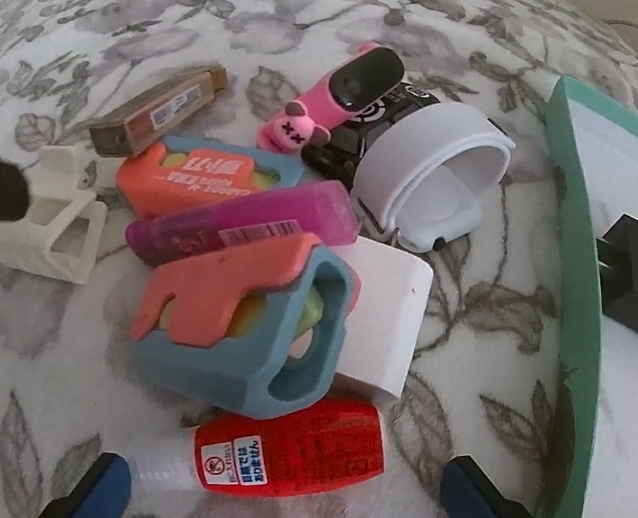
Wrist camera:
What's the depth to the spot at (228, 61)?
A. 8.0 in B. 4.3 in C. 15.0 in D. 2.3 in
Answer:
A.
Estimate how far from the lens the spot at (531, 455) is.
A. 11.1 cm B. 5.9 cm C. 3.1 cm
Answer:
A.
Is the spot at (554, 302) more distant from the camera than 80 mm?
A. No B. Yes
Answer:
B.
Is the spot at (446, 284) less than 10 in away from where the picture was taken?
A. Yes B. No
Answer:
A.
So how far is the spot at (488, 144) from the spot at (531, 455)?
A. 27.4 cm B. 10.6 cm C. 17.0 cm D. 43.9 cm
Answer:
B.
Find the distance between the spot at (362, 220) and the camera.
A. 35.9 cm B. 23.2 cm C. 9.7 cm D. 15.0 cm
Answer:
D.
